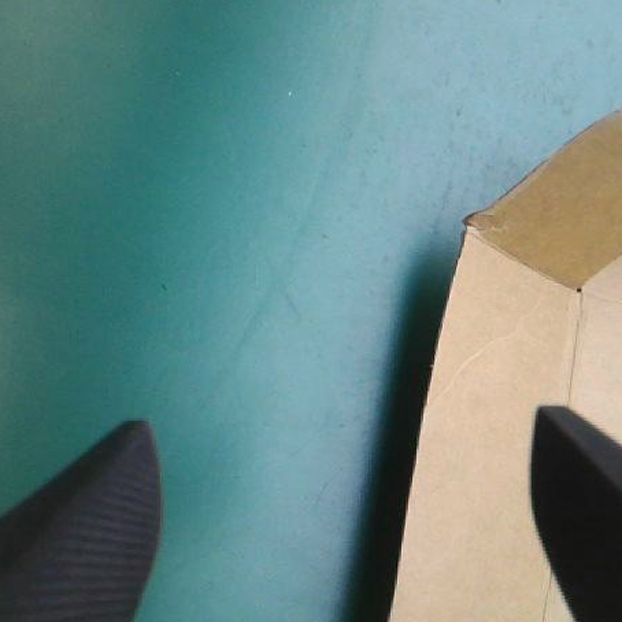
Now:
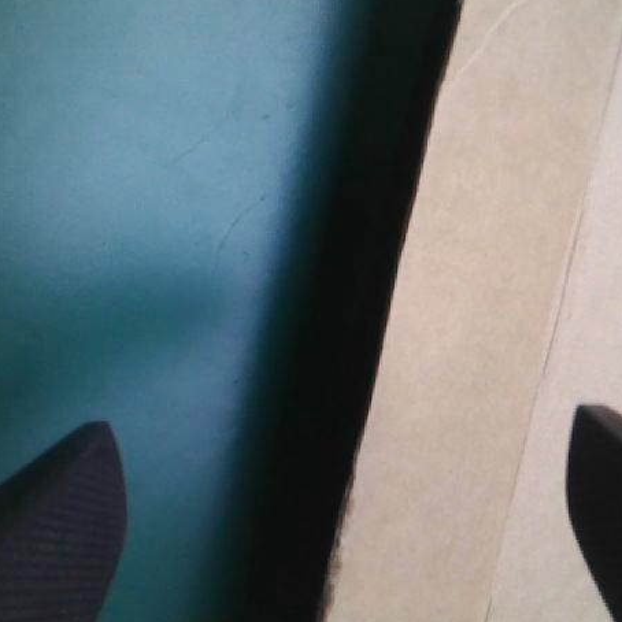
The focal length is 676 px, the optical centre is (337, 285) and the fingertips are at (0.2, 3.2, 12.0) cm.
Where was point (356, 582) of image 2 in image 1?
out of view
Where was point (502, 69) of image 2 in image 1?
[468, 392]
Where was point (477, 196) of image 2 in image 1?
[461, 465]
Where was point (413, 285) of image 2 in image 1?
[418, 519]
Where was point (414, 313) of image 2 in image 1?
[421, 535]
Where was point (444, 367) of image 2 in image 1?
[450, 572]
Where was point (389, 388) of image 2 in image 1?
[407, 582]
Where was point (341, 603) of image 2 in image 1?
out of view
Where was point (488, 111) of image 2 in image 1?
[461, 416]
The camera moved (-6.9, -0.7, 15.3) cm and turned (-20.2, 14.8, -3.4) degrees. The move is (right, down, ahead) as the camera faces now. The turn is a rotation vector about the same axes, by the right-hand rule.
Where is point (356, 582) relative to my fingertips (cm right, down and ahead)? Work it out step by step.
Same point in image 1: out of view, so can't triangulate
Estimated depth ≈ 17.2 cm
Right of the camera = (x - centre x) * depth / focal length = (356 - 337) * 17.2 / 676 = 0.5 cm
Down from the camera = (y - centre y) * depth / focal length = (582 - 285) * 17.2 / 676 = 7.6 cm
From the fingertips = (right, down, depth) - fingertips = (0.5, 7.6, 17.2) - (0.2, 3.2, 12.0) = (0.3, 4.4, 5.2) cm
If I closed now, would that point be between the fingertips? no
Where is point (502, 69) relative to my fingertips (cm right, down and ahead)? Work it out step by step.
Same point in image 1: (468, 392)
Lens distortion: small
With the camera's turn undone = (468, 392) rotated by (20.2, -14.8, 3.4) degrees = (291, 152)
Disparity in x = 291 - 502 = -211 px
Pixels from centre = 291 - 337 = -46 px
Depth = (focal length * move right - pixels from centre * move ahead) / disparity = (676 * (-6.9) - (-46) * 15.3) / (-211) = (-4664.4 - (-703.8)) / (-211) = -3960.6 / (-211) = 18.8 cm
Right of the camera = (x - centre x) * depth / focal length = (502 - 337) * 18.8 / 676 = 4.6 cm
Down from the camera = (y - centre y) * depth / focal length = (69 - 285) * 18.8 / 676 = -6.0 cm
From the fingertips = (right, down, depth) - fingertips = (4.6, -6.0, 18.8) - (0.2, 3.2, 12.0) = (4.4, -9.2, 6.8) cm
If I closed now, would that point be between the fingertips? no
